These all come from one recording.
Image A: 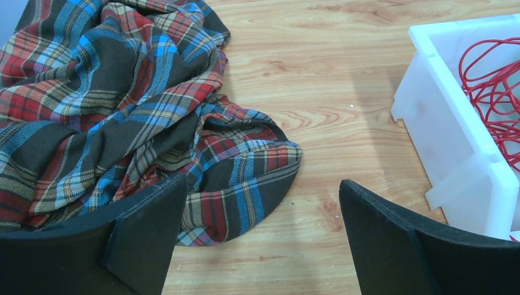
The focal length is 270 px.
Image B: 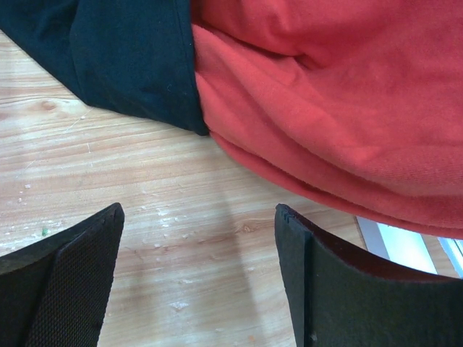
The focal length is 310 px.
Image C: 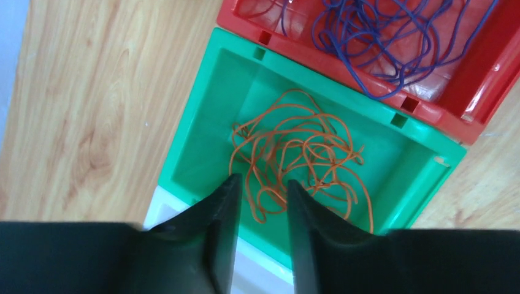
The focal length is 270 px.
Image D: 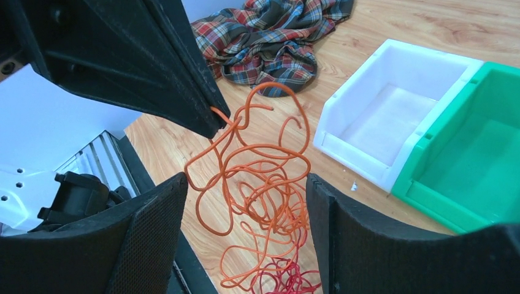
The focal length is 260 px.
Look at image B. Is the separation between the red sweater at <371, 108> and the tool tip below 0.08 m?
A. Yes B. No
B. No
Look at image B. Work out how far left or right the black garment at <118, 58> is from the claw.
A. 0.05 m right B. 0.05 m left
B. 0.05 m left
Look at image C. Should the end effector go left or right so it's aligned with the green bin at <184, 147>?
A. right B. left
B. left
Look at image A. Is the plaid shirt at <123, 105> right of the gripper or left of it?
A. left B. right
A. left
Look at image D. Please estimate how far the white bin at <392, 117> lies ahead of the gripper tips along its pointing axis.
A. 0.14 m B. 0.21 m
B. 0.21 m
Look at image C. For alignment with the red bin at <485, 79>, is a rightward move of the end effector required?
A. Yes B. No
A. Yes
